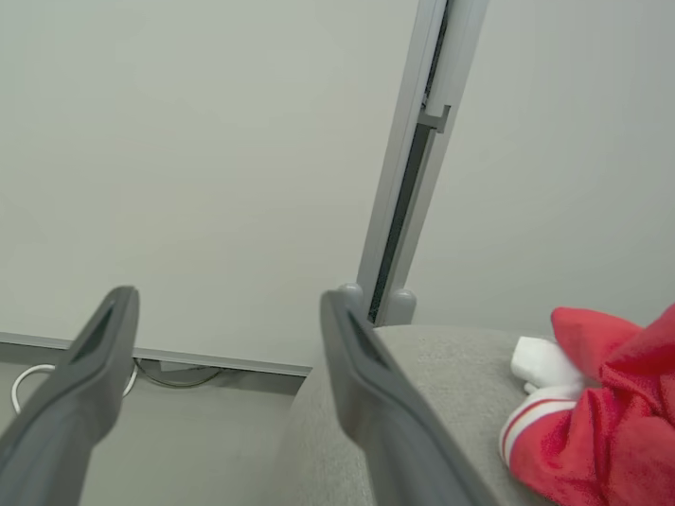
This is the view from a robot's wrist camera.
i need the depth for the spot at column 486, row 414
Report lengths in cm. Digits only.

31

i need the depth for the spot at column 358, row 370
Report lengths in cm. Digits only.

8

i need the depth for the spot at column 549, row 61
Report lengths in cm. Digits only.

62

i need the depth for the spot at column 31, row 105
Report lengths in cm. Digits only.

55

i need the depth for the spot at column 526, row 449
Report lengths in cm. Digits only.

25

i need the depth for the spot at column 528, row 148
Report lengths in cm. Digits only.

66

